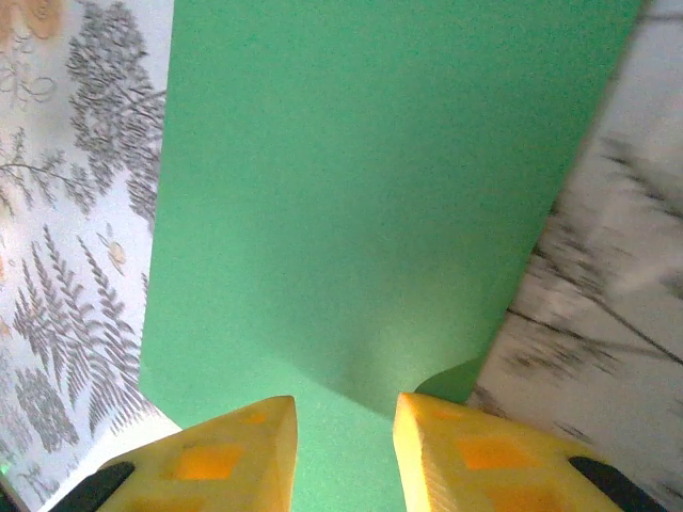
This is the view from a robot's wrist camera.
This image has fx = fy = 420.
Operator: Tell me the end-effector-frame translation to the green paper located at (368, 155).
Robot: right: 4mm, up: 55mm, forward: 14mm
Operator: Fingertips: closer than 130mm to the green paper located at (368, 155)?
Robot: yes
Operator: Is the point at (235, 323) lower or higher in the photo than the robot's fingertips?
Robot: higher
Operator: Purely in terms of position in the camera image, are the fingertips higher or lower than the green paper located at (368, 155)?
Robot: lower
